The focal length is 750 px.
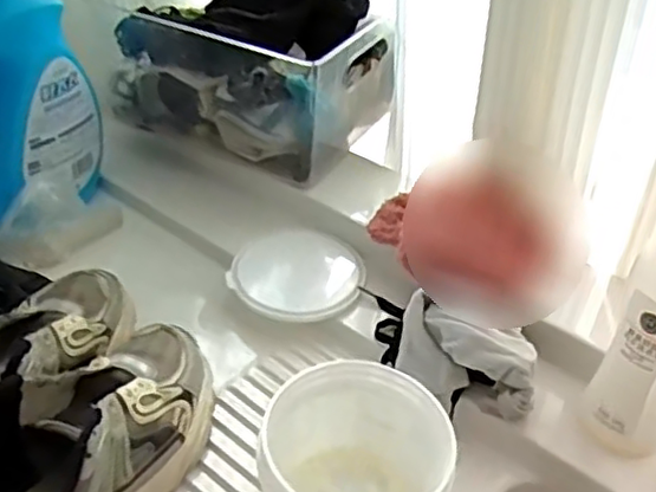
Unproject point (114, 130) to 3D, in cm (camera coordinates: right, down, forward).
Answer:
(-24.7, -13.3, 88.5)

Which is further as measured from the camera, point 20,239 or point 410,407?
point 20,239

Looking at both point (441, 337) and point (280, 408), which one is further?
point (441, 337)

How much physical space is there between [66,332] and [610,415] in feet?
1.379

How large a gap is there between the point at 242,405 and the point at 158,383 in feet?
0.335

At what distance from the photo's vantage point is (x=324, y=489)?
542mm

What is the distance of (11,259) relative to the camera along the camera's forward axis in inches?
28.98

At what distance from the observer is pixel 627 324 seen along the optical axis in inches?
20.42

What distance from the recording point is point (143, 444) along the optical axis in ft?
1.706

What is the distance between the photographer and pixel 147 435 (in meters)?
0.524

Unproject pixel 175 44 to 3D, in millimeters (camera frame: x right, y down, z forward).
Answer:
(-159, -211, 798)

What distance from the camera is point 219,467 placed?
22.53 inches

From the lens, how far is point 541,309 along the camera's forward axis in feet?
2.134

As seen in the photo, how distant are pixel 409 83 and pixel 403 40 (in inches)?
1.80

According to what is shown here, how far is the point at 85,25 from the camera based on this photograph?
0.960 m

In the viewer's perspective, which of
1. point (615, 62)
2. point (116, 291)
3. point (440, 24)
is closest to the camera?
point (615, 62)

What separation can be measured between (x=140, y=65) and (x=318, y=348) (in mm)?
382

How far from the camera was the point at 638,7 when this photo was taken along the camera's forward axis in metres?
0.539

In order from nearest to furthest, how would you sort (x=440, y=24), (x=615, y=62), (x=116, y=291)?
(x=615, y=62) → (x=116, y=291) → (x=440, y=24)

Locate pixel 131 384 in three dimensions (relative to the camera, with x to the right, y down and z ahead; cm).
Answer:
(-13.6, 9.7, 52.9)

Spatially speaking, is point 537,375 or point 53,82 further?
point 53,82

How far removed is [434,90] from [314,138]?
136mm

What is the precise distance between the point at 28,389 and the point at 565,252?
0.450 m
